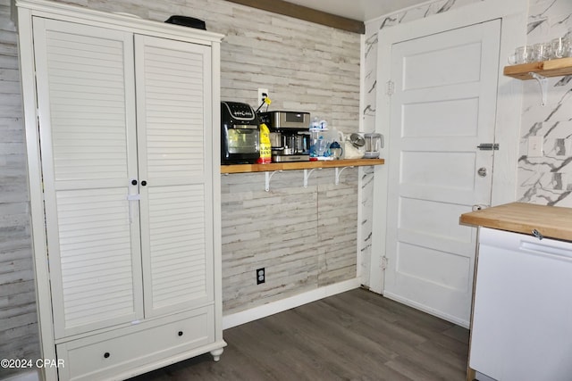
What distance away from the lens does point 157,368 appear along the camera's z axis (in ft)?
7.14

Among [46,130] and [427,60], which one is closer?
[46,130]

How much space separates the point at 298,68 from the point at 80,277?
212 cm

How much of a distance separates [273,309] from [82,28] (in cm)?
227

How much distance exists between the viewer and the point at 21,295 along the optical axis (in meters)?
2.08

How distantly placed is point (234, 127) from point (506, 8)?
75.3 inches

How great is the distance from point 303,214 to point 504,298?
1.60 m

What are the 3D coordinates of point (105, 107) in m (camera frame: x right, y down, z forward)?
(-0.88, -0.41, 1.89)

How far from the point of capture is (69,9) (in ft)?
5.71

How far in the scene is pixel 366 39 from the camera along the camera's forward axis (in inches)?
135

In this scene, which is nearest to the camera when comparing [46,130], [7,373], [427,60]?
[46,130]

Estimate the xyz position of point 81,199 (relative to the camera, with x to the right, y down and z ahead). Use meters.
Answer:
(-0.99, 0.04, 1.87)

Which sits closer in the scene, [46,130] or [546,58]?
[46,130]

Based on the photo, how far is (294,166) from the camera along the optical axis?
2.70 metres

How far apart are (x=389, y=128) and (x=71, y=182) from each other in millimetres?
2431

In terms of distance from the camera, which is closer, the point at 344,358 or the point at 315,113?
the point at 344,358

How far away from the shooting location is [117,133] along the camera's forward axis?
6.33ft

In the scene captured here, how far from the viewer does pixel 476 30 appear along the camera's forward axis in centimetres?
264

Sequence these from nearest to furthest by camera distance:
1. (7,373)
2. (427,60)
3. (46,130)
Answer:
(46,130) < (7,373) < (427,60)

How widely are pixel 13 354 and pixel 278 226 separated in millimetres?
1813

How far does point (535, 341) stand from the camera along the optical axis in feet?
6.08

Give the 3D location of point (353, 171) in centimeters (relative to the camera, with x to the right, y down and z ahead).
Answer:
(61, -17, 348)

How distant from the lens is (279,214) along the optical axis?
3.03m
